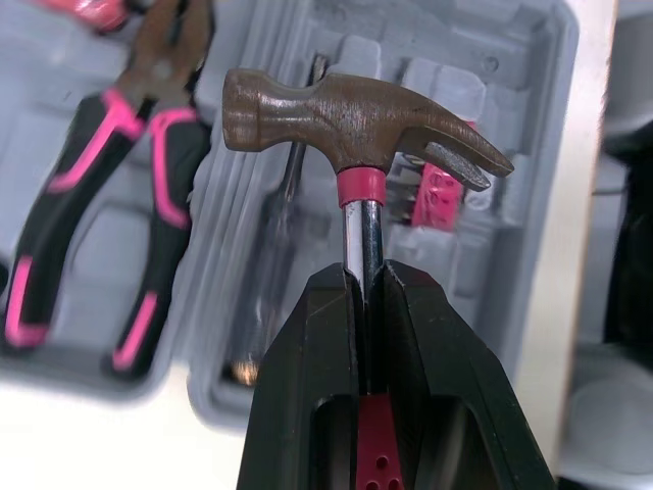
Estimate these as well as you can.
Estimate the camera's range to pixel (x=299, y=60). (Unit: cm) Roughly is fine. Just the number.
16
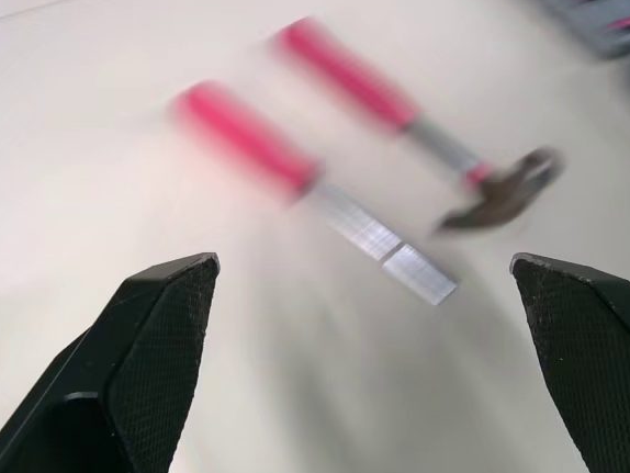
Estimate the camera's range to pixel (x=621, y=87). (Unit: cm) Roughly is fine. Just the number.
25
